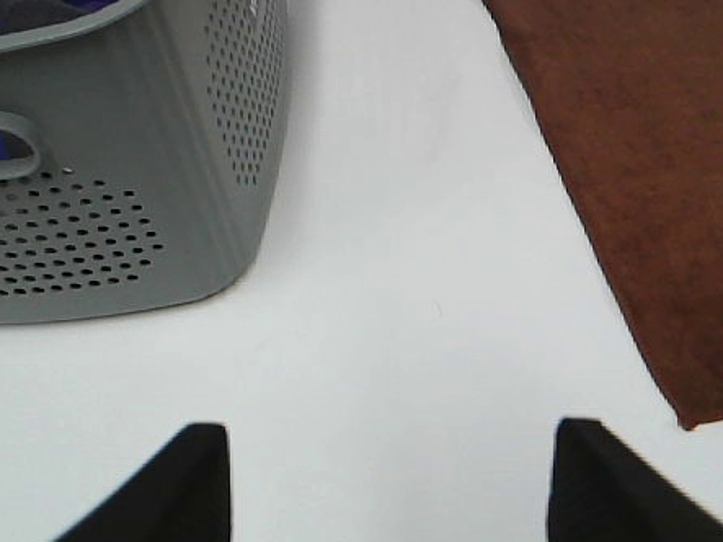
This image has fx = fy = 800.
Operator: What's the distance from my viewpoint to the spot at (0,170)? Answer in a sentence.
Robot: The estimated depth of the spot at (0,170) from the camera is 36.6 centimetres.
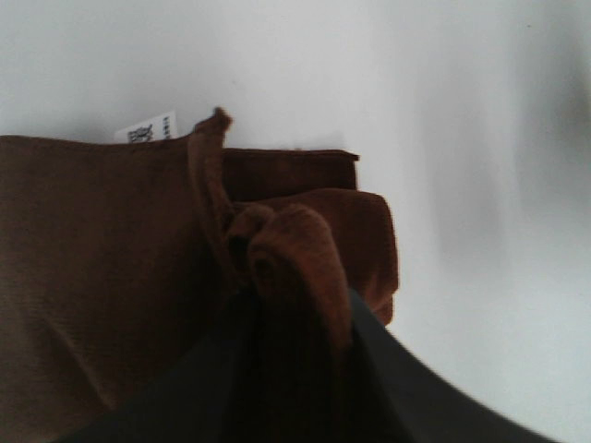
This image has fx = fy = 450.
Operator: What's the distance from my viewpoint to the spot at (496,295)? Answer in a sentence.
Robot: The estimated depth of the spot at (496,295) from the camera is 30.3 centimetres.
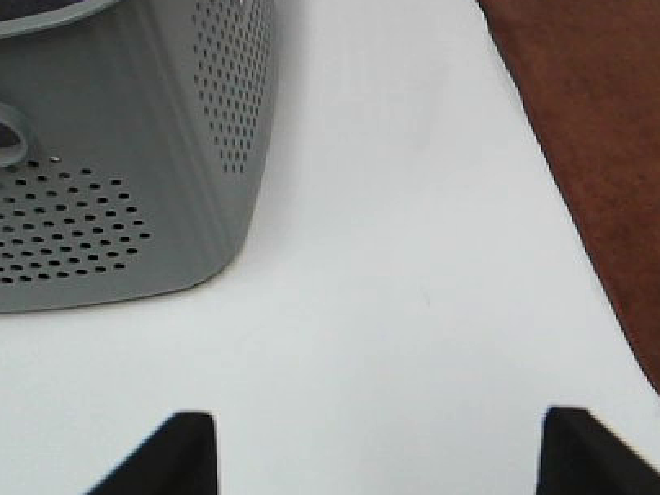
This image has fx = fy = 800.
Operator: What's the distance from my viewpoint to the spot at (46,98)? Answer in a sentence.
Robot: The estimated depth of the spot at (46,98) from the camera is 35.1 centimetres.
